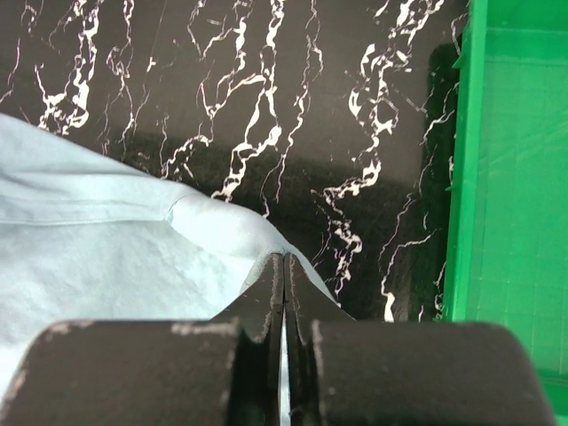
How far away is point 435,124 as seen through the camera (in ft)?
1.15

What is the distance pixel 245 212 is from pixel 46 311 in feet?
0.78

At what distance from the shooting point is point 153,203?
0.35 metres

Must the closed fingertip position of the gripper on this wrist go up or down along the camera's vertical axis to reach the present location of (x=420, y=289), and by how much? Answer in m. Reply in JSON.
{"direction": "down", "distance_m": 0.052}

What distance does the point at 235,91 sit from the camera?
368 mm

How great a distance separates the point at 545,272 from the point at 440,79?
215 millimetres

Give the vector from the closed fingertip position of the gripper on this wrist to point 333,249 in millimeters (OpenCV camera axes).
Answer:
(47, 14, 198)

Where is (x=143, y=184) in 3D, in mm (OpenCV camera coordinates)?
(-144, -33, 345)

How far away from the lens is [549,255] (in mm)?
329

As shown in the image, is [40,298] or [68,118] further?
[68,118]

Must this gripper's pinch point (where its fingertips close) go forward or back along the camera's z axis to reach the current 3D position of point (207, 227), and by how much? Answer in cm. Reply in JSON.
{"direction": "forward", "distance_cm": 16.6}

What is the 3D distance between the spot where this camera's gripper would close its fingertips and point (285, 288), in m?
0.04

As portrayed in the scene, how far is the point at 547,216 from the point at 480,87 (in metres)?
0.15

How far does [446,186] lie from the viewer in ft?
1.13

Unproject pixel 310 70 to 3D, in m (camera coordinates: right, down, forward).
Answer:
(0.024, -0.154, 0.364)

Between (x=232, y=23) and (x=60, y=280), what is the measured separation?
0.33 m

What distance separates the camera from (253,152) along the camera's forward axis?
0.36 meters

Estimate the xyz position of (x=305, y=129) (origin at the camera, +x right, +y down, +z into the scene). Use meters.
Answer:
(0.019, -0.091, 0.359)

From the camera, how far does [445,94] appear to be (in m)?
0.35

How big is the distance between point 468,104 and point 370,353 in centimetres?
31.2

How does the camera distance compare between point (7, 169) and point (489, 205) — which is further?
point (7, 169)

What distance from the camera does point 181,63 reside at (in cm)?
37.5

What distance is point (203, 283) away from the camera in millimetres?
347

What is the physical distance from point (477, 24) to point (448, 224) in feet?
0.59

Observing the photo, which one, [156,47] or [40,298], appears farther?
[156,47]
